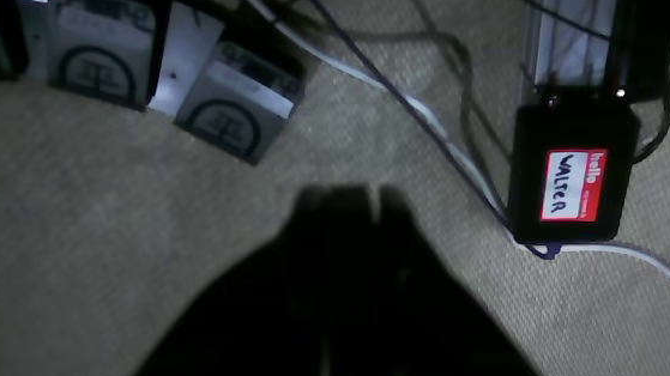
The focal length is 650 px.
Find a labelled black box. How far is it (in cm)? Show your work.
Position in the image: (571, 174)
Endpoints: (512, 166), (628, 176)
Size in the image = sqrt((628 - 512)**2 + (176 - 166)**2) = 116 px
Physical size ~ 10.1 cm
Distance from the camera = focal length * physical size / size in the image = 650 * 10.1 / 116 = 56.6 cm
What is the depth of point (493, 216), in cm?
70.1
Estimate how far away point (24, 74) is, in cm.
57.7
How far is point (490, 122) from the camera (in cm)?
62.8
